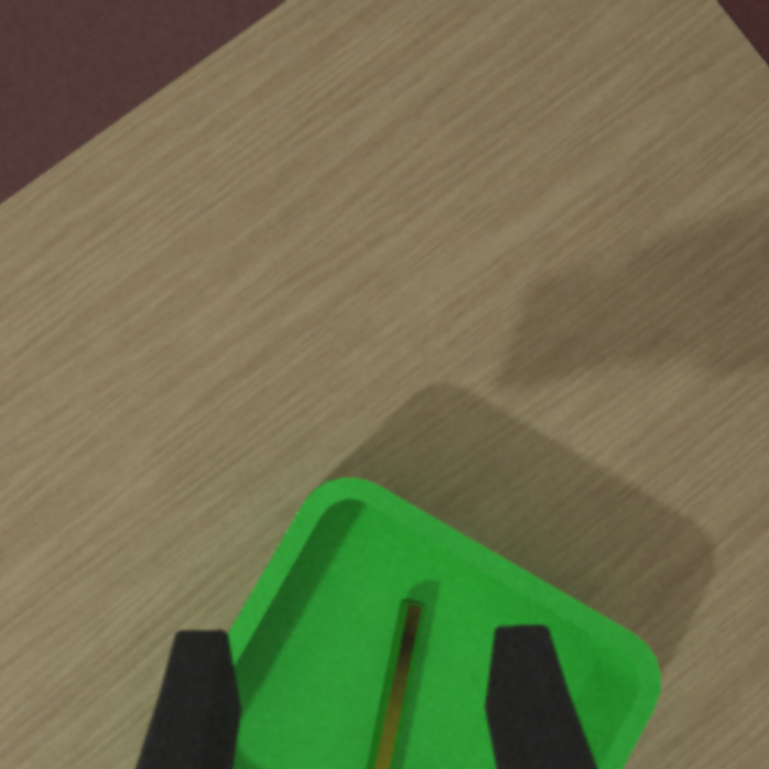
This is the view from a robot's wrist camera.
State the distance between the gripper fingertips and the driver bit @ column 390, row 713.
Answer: 83mm
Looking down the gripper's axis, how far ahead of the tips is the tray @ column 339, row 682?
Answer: 51mm
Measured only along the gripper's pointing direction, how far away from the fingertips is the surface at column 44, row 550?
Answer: 72mm
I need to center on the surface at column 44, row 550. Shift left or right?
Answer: Left
